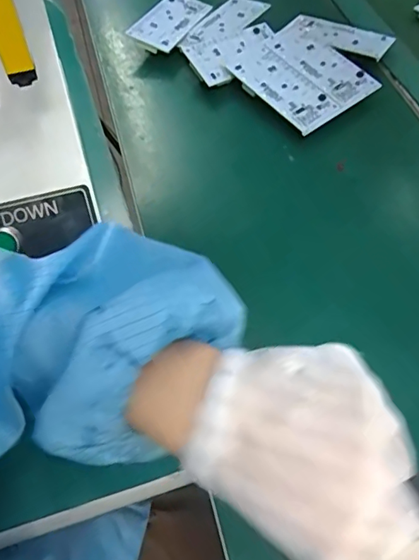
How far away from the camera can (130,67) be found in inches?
22.50

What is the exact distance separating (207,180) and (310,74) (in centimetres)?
16.3

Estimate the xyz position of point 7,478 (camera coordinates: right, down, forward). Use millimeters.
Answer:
(-147, 144, 360)

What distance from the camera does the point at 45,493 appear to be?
0.372 m

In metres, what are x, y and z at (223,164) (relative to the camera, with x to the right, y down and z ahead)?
(0.013, -0.112, 0.483)

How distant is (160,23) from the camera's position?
57.3cm

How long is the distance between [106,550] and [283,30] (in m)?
0.558

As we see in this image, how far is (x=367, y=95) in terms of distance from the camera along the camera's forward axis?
0.507 metres

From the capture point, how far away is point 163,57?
571 millimetres

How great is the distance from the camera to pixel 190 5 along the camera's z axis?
60.3 centimetres

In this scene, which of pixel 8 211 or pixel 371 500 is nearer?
pixel 371 500

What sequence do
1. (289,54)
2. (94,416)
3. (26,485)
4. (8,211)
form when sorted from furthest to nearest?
(289,54) > (8,211) > (26,485) > (94,416)

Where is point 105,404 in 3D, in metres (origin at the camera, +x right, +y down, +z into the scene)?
(-0.043, 0.051, 0.205)

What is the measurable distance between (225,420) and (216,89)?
426 mm

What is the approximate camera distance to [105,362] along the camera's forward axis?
19.8cm

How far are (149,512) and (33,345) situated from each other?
354mm

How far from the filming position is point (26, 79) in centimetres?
40.0

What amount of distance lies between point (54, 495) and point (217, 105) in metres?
0.401

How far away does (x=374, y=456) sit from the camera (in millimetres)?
186

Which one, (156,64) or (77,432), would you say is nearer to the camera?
(77,432)

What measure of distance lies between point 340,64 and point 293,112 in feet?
0.296

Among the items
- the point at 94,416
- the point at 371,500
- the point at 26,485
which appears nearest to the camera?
the point at 371,500
